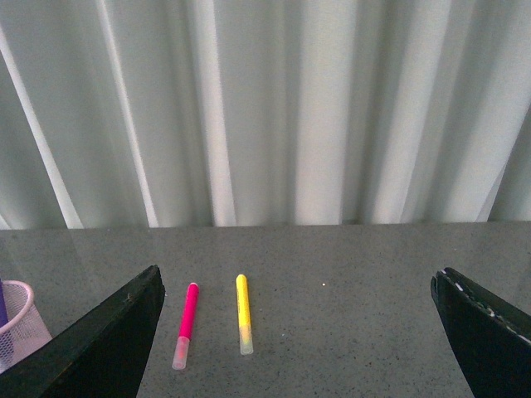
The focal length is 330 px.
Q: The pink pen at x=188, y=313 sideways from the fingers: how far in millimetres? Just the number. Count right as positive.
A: -113
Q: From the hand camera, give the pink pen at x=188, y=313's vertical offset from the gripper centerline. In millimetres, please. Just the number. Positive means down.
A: 282
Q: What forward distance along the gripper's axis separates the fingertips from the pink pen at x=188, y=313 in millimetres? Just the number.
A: 235
